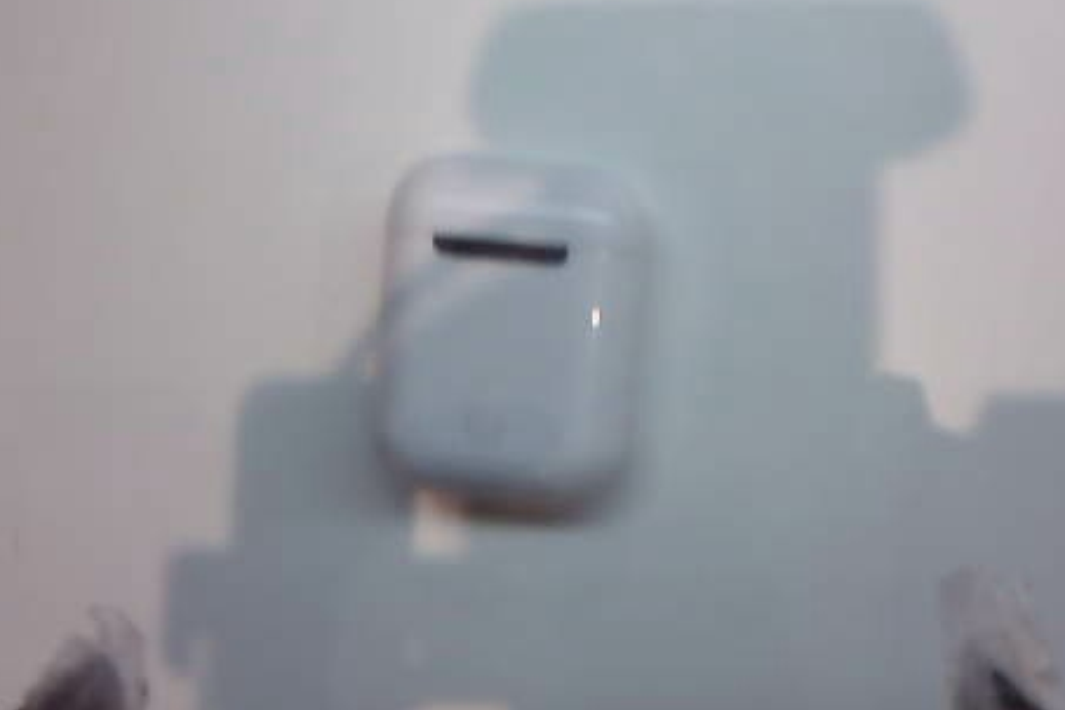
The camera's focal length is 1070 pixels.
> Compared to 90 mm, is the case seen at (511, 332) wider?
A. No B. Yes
A. No
